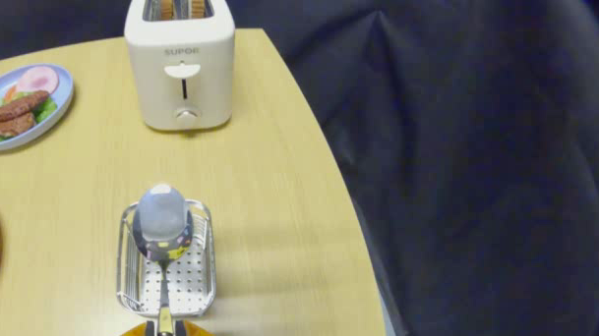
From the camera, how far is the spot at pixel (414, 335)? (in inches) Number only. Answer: 32.5
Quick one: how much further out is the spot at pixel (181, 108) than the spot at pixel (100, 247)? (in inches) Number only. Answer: 3.4
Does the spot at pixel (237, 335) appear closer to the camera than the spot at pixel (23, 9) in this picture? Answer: yep
